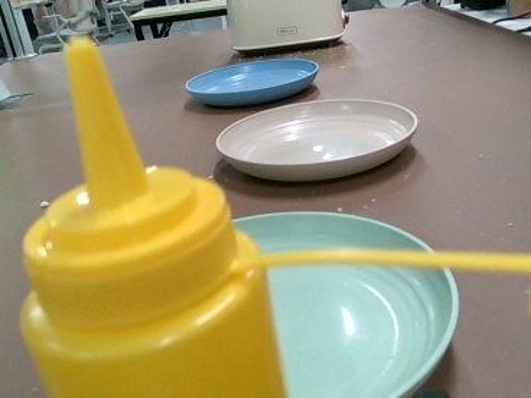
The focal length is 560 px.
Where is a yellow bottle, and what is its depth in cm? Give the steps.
Location: (149, 333)
Edges: (22, 323), (264, 277)
Apparent span = √((264 - 22)² + (323 - 277)²) = 246 px
Real span ≈ 4.2 cm
Depth = focal length × real span / apparent span = 560 × 4.2 / 246 = 9.6 cm
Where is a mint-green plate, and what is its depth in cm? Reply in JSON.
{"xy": [364, 332], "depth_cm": 29.1}
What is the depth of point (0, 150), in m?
0.704
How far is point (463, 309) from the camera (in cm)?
30.6
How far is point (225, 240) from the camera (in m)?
0.096
